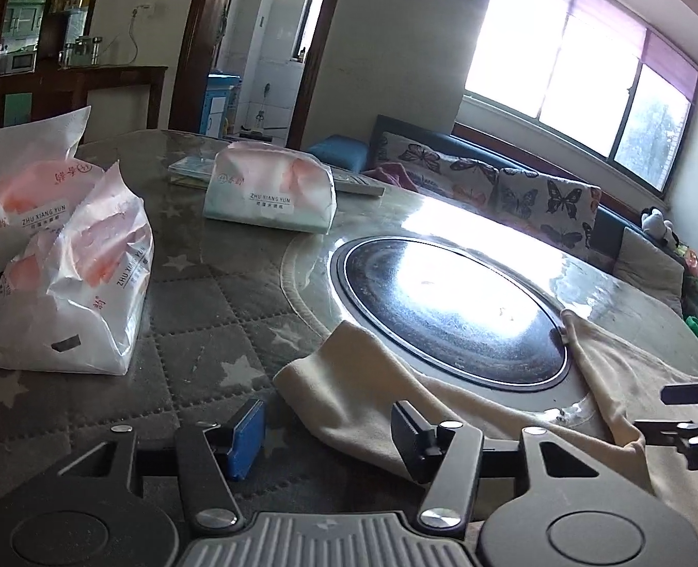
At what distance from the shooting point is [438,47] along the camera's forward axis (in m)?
1.752

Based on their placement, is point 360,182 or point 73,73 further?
point 73,73

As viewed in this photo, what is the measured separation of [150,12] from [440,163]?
2106mm

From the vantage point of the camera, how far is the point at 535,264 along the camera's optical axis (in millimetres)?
522

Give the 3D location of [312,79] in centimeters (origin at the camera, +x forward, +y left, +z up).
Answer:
(192.1, 19.1, 114.2)

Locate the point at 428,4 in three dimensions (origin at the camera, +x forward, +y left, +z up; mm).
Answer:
(1640, -440, 1508)

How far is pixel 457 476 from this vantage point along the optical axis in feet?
0.242

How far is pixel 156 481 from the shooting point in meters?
0.130

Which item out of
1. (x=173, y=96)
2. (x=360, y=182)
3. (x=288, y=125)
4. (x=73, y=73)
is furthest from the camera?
(x=288, y=125)

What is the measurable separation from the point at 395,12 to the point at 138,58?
5.445ft

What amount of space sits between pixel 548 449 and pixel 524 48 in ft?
10.031

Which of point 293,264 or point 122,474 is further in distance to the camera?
point 293,264

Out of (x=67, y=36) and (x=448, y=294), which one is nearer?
(x=448, y=294)

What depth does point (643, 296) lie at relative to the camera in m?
0.623

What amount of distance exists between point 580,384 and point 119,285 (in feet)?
1.180

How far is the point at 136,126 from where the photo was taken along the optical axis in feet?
6.984

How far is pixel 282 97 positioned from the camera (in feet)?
13.121

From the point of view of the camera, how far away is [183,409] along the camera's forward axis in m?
0.170

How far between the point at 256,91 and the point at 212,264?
448.0cm

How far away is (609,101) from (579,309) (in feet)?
9.556

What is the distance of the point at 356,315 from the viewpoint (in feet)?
0.945

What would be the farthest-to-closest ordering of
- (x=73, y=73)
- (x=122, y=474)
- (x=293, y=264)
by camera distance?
(x=73, y=73) > (x=293, y=264) > (x=122, y=474)

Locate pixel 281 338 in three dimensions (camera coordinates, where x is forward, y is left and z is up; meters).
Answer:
(0.237, 0.042, -0.034)
